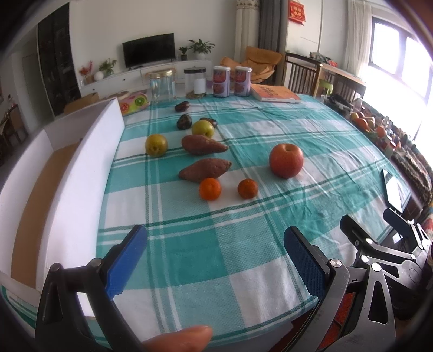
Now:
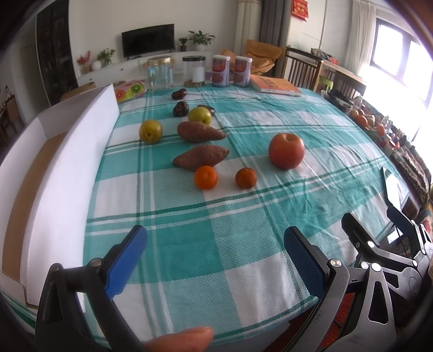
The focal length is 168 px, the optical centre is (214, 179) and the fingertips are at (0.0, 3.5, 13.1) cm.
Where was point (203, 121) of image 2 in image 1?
[205, 134]
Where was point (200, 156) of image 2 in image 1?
[204, 169]
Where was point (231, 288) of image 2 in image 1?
[235, 291]
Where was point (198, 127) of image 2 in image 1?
[201, 140]
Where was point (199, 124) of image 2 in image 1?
[202, 137]
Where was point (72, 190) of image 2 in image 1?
[83, 203]
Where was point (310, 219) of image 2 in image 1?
[309, 224]
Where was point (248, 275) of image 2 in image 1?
[250, 279]
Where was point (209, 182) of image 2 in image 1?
[213, 193]
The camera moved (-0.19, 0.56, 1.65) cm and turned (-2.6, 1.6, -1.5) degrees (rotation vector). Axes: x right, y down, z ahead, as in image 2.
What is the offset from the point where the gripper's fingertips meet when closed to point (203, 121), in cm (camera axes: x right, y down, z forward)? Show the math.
In image 1: (205, 134)
Lens distortion: small
Corrected for the turn = (205, 134) rotated by (2.6, -1.6, 1.5) degrees = (201, 125)
Shift in y = 125 - 121 = 4 px, too small to triangulate
Estimated depth ~ 33.2 cm
Right of the camera ~ -2.3 cm
Down from the camera ~ -12.1 cm
From the fingertips = (right, down, depth) - fingertips = (-2.3, -12.1, 33.2) - (0.0, 3.5, 13.1) = (-2.3, -15.6, 20.1) cm
Between the fingers? no
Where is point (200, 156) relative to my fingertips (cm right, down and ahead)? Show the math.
In image 1: (204, 169)
Lens distortion: small
Corrected for the turn = (204, 169) rotated by (2.6, -1.6, 1.5) degrees = (200, 161)
Shift in y = 161 - 156 = 5 px, too small to triangulate
Estimated depth ~ 24.9 cm
Right of the camera = (x - centre x) * depth / focal length = (200 - 214) * 24.9 / 168 = -2.1 cm
Down from the camera = (y - centre y) * depth / focal length = (156 - 179) * 24.9 / 168 = -3.4 cm
From the fingertips = (right, down, depth) - fingertips = (-2.1, -3.4, 24.9) - (0.0, 3.5, 13.1) = (-2.1, -6.9, 11.8) cm
Between the fingers? no
